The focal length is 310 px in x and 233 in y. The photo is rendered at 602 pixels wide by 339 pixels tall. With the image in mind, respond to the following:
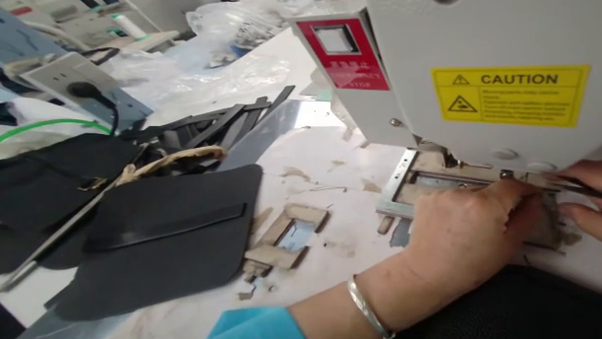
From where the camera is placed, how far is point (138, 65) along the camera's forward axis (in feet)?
3.61

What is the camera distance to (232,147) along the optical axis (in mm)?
529

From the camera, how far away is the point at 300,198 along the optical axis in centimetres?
37.9

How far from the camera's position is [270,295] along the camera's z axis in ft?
1.04

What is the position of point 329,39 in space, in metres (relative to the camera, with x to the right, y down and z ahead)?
(0.012, -0.082, 0.143)

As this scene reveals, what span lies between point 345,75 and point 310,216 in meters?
0.23

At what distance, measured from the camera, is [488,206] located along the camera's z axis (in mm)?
185

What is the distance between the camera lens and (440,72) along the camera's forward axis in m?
0.12

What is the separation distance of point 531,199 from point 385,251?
5.59 inches

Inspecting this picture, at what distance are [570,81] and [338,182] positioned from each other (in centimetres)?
29.1

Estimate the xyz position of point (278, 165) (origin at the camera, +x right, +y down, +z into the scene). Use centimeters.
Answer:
(-2.5, -0.8, 43.3)

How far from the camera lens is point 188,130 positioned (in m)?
0.63

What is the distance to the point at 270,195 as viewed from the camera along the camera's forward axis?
0.40 meters

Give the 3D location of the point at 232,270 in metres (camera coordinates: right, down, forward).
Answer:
(-0.057, 0.123, 0.351)

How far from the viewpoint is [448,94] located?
133 millimetres
